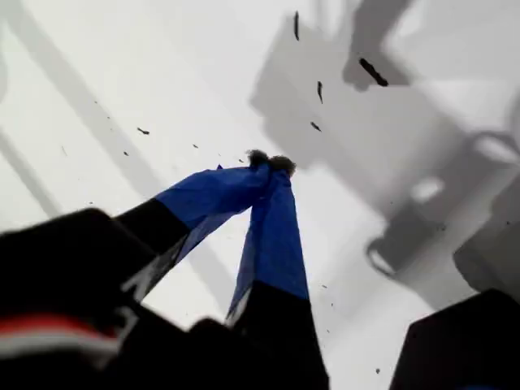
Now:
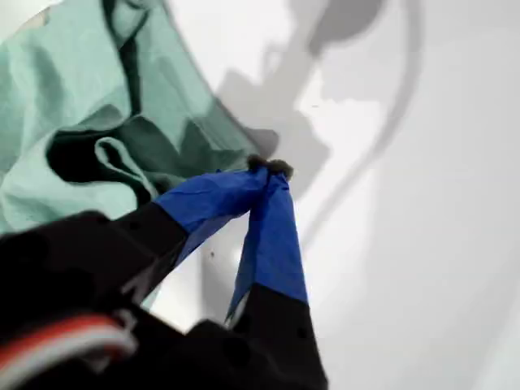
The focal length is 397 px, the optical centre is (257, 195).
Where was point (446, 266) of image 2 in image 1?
out of view
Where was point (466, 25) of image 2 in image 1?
out of view
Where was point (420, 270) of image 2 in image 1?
out of view
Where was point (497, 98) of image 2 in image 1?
out of view
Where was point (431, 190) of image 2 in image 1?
out of view
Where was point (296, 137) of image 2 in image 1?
out of view
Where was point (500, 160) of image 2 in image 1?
out of view
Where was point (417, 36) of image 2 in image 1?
out of view
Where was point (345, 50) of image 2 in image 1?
out of view
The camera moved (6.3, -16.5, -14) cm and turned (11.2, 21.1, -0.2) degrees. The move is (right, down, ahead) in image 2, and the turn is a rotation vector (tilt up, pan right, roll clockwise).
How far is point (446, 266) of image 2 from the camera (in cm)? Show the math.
In image 1: out of view, so can't triangulate
Estimated depth ≈ 23.8 cm
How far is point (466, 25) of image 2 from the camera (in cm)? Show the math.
In image 1: out of view, so can't triangulate
Estimated depth ≈ 19.9 cm
